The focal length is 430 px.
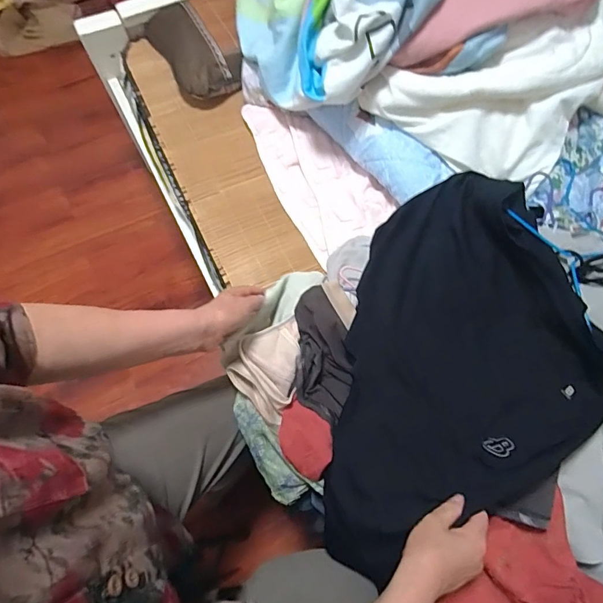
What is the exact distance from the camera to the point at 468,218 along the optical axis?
2.117ft

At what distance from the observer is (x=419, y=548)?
44.0cm

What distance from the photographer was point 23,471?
0.889 feet

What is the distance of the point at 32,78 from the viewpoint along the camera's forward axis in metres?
1.600

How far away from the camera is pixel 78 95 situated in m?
1.517

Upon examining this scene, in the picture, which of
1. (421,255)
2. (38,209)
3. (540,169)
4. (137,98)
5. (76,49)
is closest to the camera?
(421,255)

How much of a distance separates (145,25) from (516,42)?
0.817 meters

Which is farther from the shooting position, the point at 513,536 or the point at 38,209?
the point at 38,209

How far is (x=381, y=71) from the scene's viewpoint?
71.3cm

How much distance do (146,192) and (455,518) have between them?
1.246 meters

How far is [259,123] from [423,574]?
84.2cm

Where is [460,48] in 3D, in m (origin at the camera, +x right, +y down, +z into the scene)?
(0.258, -0.409, 0.658)

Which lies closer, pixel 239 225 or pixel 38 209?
pixel 239 225

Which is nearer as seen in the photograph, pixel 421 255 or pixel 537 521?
pixel 537 521

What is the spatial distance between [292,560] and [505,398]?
0.406 metres

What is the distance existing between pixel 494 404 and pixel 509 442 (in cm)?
5.0

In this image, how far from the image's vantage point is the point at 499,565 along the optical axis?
0.510 metres

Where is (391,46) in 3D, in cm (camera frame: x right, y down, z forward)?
(14.7, -41.4, 67.0)

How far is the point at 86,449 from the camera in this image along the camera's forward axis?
35.9cm

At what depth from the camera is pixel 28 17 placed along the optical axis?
167.5cm

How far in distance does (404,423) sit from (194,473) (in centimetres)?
29.0

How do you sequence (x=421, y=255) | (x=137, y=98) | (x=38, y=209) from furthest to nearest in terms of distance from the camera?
(x=38, y=209) → (x=137, y=98) → (x=421, y=255)

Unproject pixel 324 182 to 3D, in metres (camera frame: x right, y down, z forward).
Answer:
(0.049, -0.241, 0.849)
